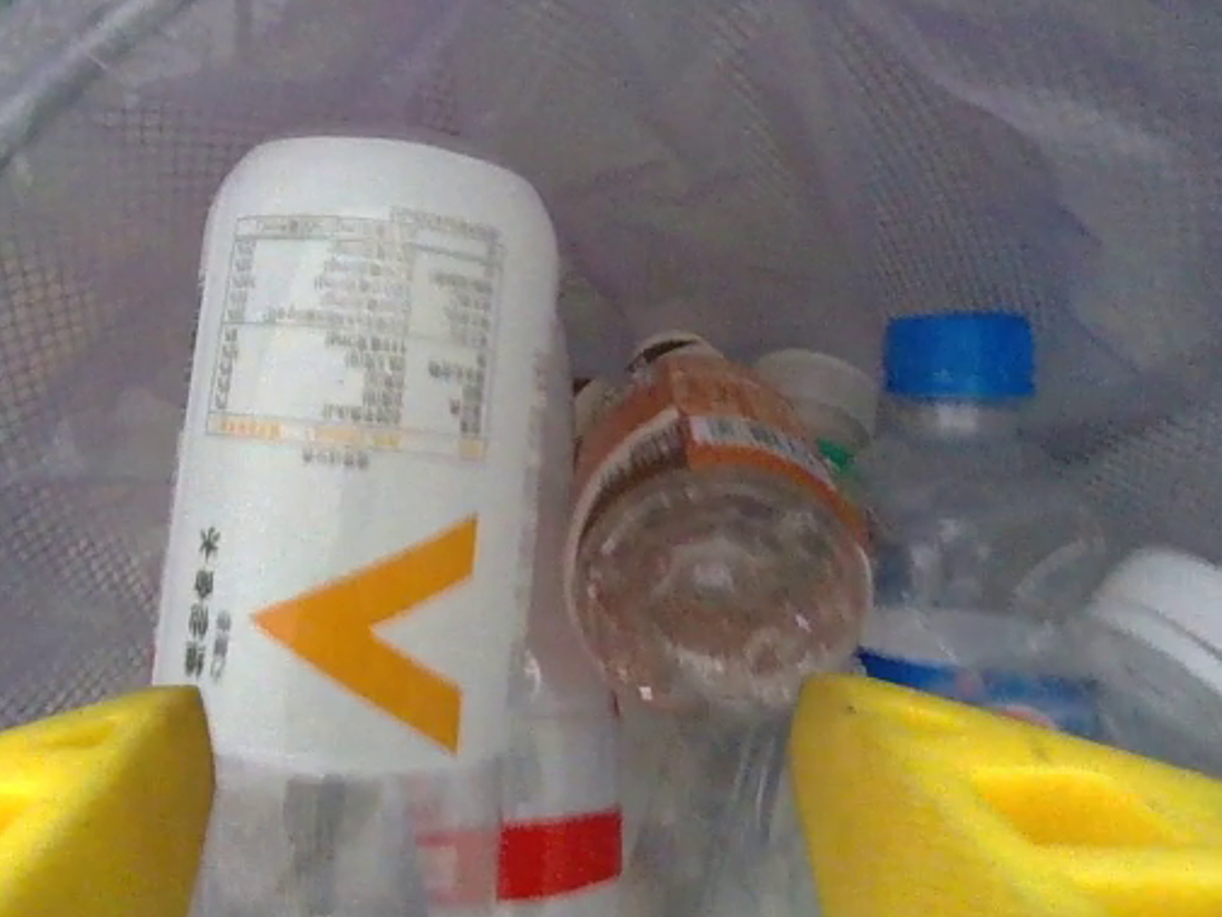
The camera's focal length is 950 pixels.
What would you say the width of the orange-labelled bottle @ [719, 540] is? A rough figure will do.
Around 5 centimeters
The white-labelled bottle @ [356, 489] is how far from the camera? A rough figure will do.
Around 15 centimeters
I want the one farther from the camera, the blue-capped bottle @ [949, 443] or the white cap.
The blue-capped bottle
